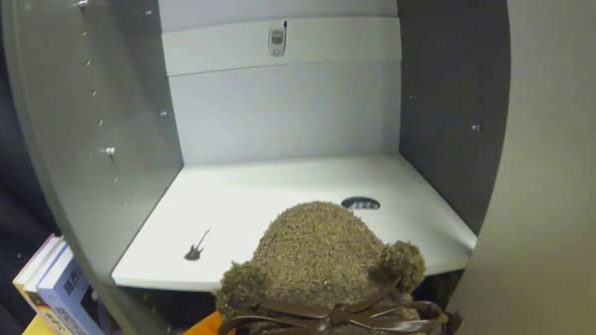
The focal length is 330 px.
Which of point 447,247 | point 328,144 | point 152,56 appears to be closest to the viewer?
point 447,247

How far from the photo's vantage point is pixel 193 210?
0.36 m

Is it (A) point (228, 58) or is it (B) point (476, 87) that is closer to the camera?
(B) point (476, 87)

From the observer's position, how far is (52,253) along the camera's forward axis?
385 mm

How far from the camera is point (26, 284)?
311mm

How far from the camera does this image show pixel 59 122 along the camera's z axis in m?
0.20

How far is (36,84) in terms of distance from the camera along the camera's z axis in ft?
0.57

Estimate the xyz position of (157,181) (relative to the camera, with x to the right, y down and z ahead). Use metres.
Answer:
(-0.178, 0.020, 0.390)

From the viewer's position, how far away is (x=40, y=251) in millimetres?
393

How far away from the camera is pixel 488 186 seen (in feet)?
0.89

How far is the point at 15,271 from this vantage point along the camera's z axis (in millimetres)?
636

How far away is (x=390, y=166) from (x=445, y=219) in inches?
5.93

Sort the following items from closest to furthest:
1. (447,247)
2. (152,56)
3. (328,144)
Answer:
1. (447,247)
2. (152,56)
3. (328,144)

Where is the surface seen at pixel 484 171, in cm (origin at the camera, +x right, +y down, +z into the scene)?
(17.6, 0.4, 27.6)

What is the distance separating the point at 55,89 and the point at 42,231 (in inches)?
28.05

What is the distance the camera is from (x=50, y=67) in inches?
7.46

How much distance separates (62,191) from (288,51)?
0.36 meters

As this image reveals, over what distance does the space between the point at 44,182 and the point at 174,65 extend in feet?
1.04

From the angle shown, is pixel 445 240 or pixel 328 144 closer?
pixel 445 240

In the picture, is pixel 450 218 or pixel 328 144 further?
pixel 328 144

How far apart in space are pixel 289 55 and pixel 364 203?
0.26m

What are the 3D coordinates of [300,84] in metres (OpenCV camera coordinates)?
(0.006, -0.139, 0.469)

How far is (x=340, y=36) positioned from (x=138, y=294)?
0.46 m
